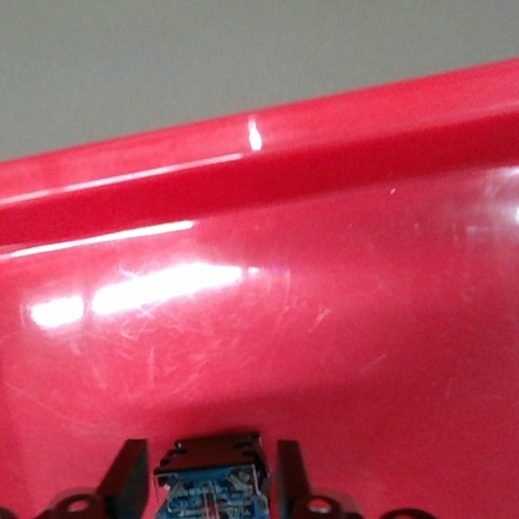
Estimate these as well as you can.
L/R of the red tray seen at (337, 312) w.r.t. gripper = right
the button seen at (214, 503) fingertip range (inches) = 0.6
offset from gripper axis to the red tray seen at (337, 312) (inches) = 1.7 right, 2.3 up
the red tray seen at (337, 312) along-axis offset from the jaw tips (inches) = 0.3
